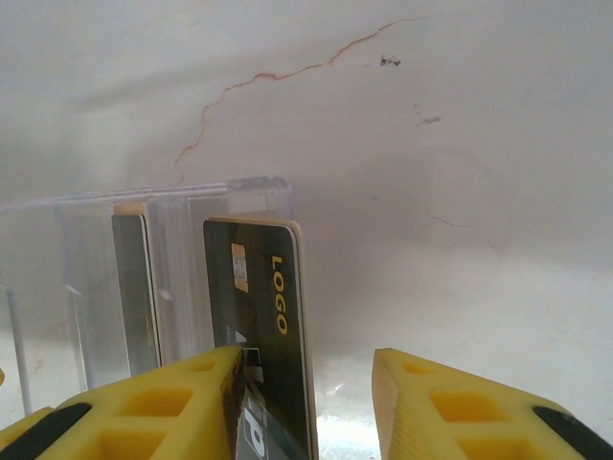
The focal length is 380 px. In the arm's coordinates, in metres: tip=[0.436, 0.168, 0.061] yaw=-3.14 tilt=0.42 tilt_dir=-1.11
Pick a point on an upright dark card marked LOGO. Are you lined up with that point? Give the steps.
Upright dark card marked LOGO: at (273, 307)
Spot straight below the gripper: (310, 364)
Offset right in the picture ≈ -0.009 m
Offset up in the picture ≈ 0.015 m
Picture right, in the arm's axes = (cos(yaw), sin(yaw)) = (cos(-3.14), sin(-3.14)) = (-1.000, -0.002)
Picture up, in the arm's axes = (-sin(yaw), cos(yaw)) = (0.002, -1.000)
Move = offset right × picture right + offset up × picture up = -0.009 × (-1.000, -0.002) + 0.015 × (0.002, -1.000) = (0.009, -0.015) m
New position = tip + move = (0.436, 0.168) + (0.009, -0.015) = (0.445, 0.153) m
Length of the move = √(0.009² + (-0.015)²) = 0.017 m
Lined up (within 0.02 m)? 0.017 < 0.02, so yes
